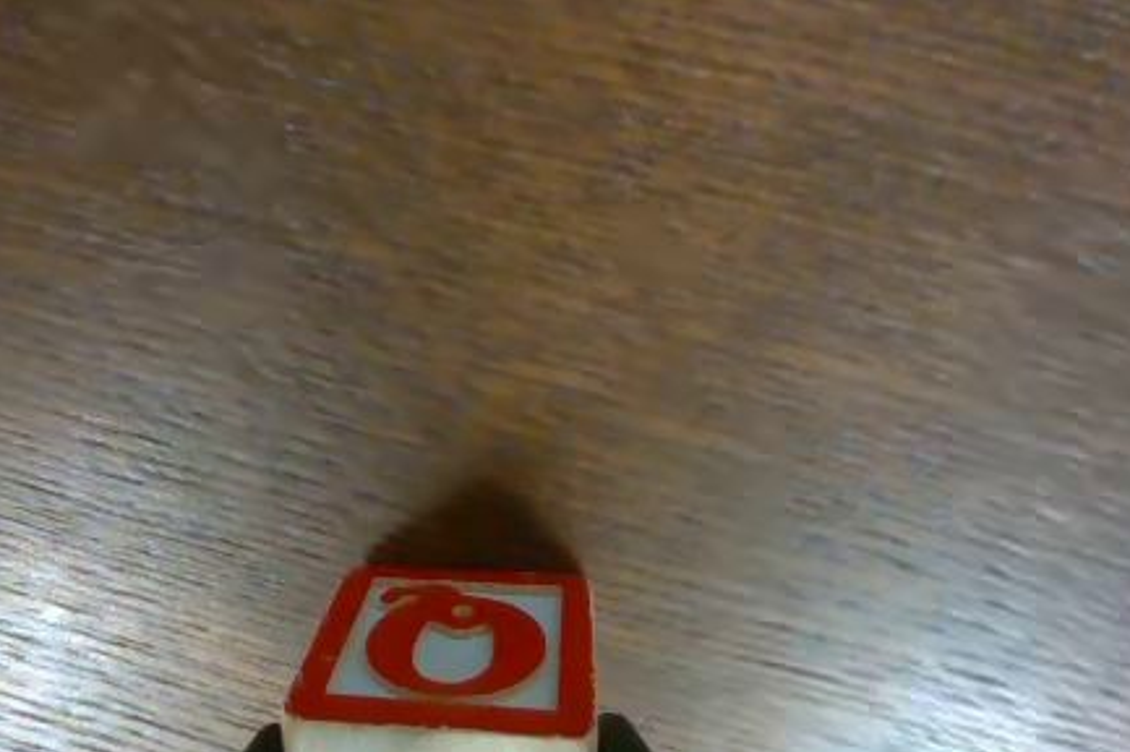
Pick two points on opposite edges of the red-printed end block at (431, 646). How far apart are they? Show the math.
True span ≈ 2.9 cm
Opposite edges: (316, 639), (592, 658)
Span in pixels = √((592 − 316)² + (658 − 639)²) = 277 px
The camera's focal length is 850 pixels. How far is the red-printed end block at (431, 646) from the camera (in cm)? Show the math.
Depth = focal length × true span ÷ span in pixels = 850 × 2.9 ÷ 277 = 8.9 cm
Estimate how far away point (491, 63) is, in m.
0.083
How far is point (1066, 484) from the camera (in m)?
0.088
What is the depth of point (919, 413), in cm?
8.8
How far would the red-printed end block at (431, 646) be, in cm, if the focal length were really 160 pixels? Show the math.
Depth = focal length × true span ÷ span in pixels = 160 × 2.9 ÷ 277 = 1.7 cm
